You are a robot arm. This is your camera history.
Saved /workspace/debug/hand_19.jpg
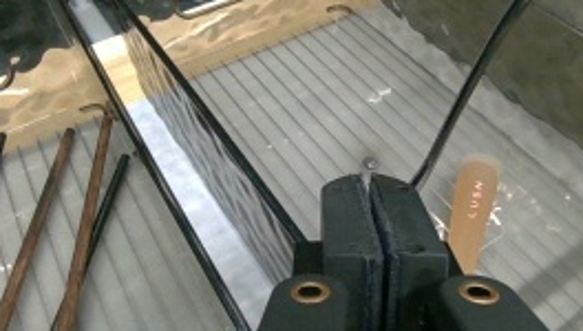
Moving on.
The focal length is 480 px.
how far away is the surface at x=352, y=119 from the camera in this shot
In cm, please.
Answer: 26.6 cm
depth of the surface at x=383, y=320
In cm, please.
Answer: 8.1 cm
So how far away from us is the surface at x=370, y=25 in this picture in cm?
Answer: 32.1 cm
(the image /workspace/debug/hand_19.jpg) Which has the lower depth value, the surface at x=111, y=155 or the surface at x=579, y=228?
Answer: The surface at x=579, y=228
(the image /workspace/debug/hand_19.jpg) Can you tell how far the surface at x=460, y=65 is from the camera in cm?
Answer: 27.3 cm
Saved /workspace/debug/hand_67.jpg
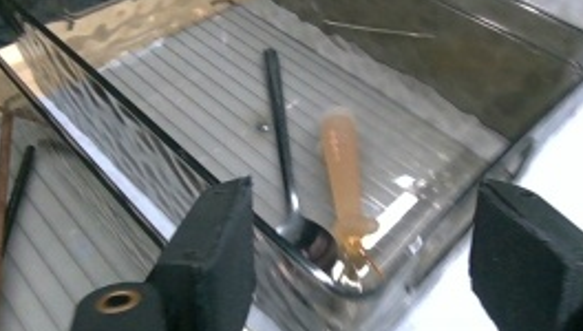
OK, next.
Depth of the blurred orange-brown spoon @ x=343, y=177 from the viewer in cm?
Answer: 24.3 cm
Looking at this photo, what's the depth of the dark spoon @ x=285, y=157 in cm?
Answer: 26.3 cm
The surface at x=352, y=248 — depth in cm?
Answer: 21.6 cm
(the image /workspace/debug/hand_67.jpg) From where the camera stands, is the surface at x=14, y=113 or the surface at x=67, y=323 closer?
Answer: The surface at x=67, y=323
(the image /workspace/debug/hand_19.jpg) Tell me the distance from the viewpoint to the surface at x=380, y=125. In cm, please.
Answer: 26.4 cm
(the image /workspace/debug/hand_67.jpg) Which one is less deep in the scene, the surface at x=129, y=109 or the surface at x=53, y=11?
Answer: The surface at x=129, y=109
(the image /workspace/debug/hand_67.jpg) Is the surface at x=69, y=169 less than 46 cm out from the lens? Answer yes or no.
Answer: Yes
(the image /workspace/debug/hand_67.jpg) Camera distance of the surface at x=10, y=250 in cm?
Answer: 22.7 cm
